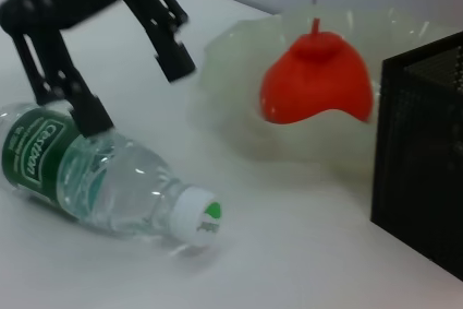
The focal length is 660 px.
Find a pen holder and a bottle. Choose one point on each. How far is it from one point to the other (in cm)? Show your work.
Pen holder: pixel (437, 157), depth ≈ 35.7 cm
Bottle: pixel (110, 182), depth ≈ 40.0 cm
Offset across the image ≈ 18.0 cm
Depth offset = 40.0 - 35.7 = 4.3 cm
Distance = √(offset across the image² + depth offset²) = √(18.0² + 4.3²) = 18.5 cm
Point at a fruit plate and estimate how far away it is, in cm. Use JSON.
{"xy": [332, 139], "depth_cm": 44.4}
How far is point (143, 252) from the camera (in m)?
0.409
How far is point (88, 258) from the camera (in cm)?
40.9
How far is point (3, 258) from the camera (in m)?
0.415
